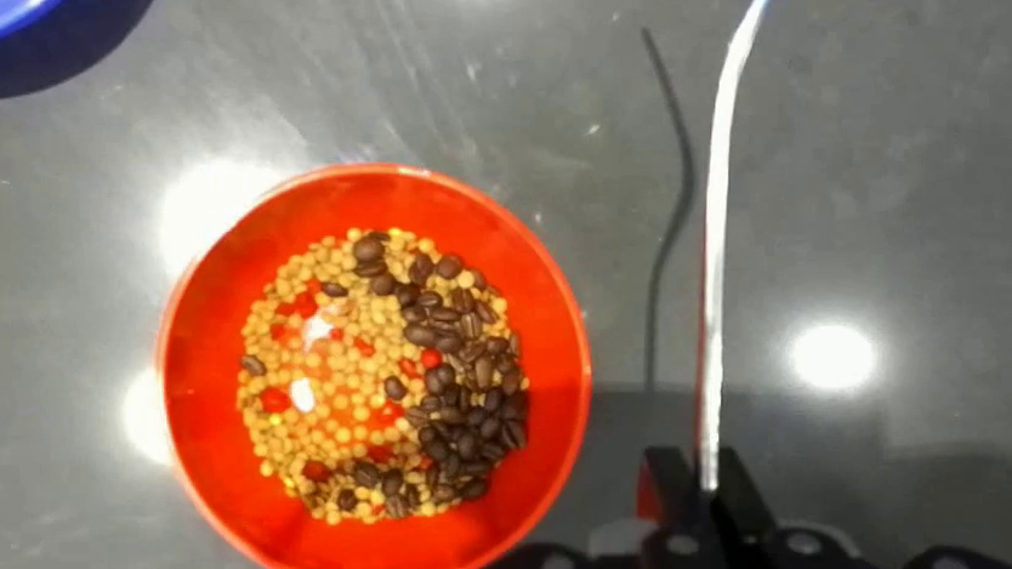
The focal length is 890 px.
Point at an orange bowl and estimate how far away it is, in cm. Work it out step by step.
Pixel: (403, 553)
Endpoints: (221, 531), (531, 233)
Size in pixels = √((531 - 221)² + (531 - 233)²) = 430 px
Physical size ≈ 14.0 cm
Depth = focal length × physical size / size in pixels = 890 × 14.0 / 430 = 29.0 cm
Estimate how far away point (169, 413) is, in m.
0.283
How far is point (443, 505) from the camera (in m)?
0.331
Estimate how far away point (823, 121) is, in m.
0.347
